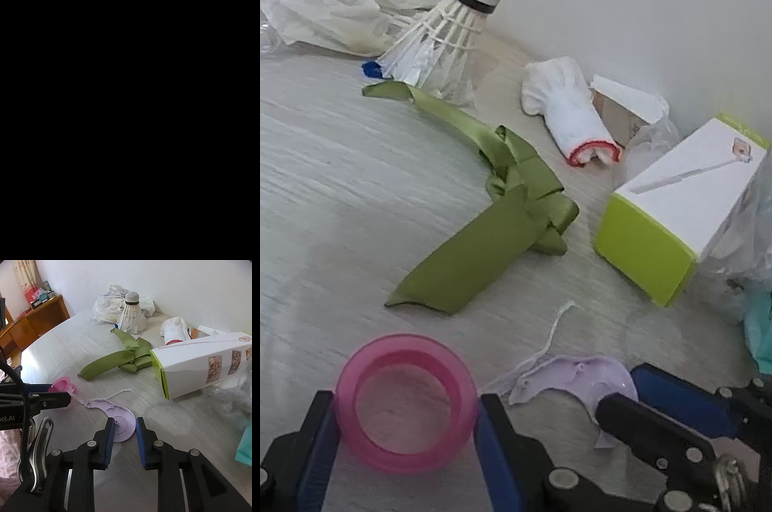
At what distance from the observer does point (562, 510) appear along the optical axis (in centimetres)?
6.9

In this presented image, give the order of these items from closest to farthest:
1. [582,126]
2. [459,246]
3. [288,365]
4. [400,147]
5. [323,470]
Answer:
[323,470] → [288,365] → [459,246] → [400,147] → [582,126]

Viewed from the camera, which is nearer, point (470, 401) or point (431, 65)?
point (470, 401)

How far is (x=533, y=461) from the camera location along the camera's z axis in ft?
0.276

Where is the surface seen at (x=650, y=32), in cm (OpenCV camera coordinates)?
(12.5, -18.4, 27.9)

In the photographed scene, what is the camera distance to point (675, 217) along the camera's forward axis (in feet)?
0.590

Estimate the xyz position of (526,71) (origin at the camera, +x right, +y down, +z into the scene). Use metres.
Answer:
(0.014, -0.125, 0.249)

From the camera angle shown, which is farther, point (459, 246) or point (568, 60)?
point (568, 60)

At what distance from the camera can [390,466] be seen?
0.102 metres

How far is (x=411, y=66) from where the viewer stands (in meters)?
0.193

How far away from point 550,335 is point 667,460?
2.96 inches

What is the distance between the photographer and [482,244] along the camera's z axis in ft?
0.514

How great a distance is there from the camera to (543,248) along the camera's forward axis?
0.184 meters

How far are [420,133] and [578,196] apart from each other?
0.320 ft

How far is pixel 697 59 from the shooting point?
0.285 metres

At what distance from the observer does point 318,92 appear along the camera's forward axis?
0.177 m

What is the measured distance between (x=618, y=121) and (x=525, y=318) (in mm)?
200

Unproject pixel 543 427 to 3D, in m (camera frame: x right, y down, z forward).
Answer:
(0.014, 0.068, 0.149)

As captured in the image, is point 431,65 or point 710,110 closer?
point 431,65

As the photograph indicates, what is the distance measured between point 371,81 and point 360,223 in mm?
101

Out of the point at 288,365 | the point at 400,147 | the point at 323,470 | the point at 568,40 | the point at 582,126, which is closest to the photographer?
the point at 323,470

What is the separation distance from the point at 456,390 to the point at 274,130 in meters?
0.143
